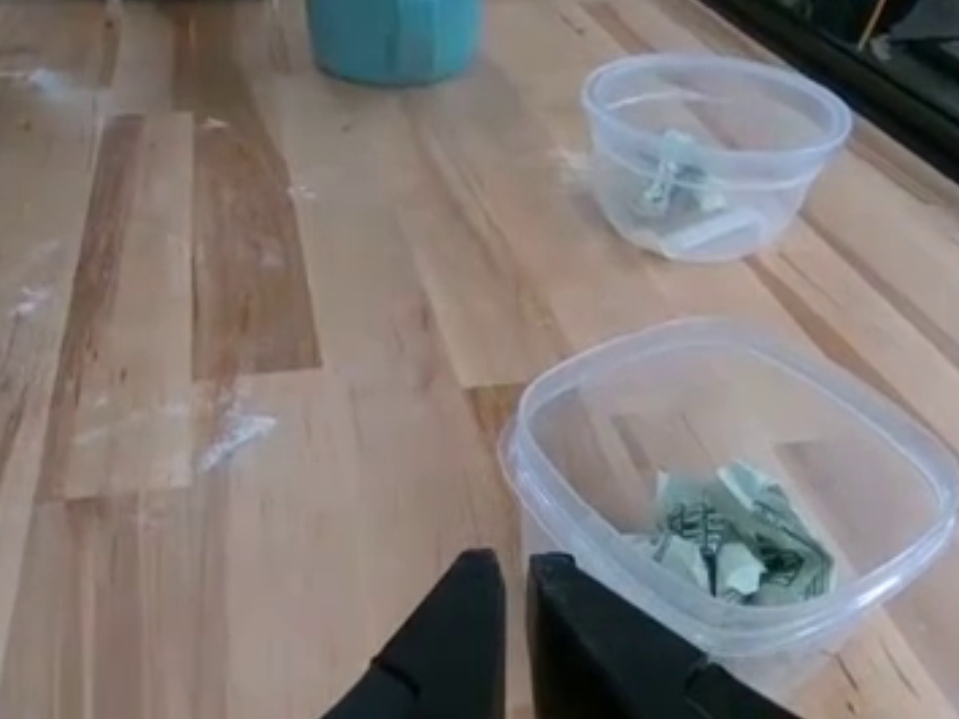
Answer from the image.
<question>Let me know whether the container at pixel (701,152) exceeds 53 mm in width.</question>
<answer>yes</answer>
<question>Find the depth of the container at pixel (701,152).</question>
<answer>319 mm</answer>
